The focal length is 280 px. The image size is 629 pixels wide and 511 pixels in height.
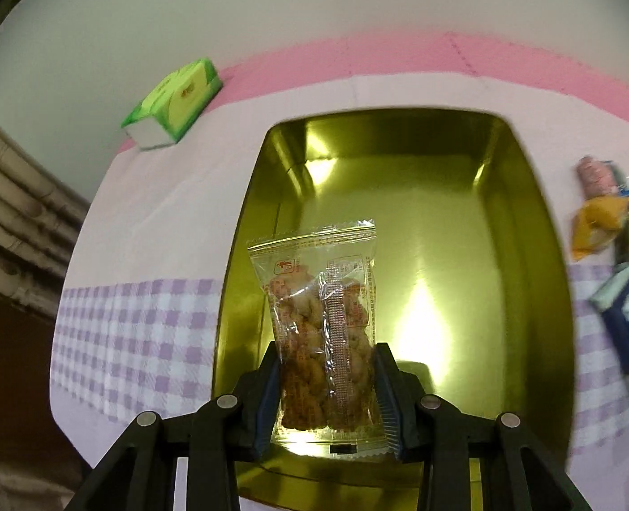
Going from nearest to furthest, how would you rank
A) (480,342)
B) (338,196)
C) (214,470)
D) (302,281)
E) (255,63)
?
(214,470) → (302,281) → (480,342) → (338,196) → (255,63)

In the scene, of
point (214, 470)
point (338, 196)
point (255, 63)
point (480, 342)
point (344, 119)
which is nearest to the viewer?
point (214, 470)

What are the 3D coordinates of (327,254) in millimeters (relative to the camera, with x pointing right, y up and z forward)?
(5, 0, 115)

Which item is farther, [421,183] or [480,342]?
[421,183]

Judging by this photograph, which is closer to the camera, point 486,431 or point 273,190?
point 486,431

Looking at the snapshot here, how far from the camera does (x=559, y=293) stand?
102 mm

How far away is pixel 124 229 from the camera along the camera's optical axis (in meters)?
0.272

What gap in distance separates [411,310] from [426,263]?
33 millimetres

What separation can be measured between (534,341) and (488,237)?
0.078 m

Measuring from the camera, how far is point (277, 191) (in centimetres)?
19.1

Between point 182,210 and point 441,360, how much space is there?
255 millimetres

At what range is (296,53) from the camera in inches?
13.66

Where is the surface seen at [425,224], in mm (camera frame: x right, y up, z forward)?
(76, 22, 178)

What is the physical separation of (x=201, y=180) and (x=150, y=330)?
0.154m

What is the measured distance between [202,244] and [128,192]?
7.61 inches

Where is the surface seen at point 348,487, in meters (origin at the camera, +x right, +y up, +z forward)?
(0.018, -0.135, 0.118)

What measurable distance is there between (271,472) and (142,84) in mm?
639

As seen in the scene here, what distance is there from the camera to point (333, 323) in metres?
0.106

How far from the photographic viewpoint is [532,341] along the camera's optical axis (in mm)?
121

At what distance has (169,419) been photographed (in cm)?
6.9

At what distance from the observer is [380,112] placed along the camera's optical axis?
0.171 meters

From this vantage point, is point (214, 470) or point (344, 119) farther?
point (344, 119)

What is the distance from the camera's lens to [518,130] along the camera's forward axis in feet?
0.635
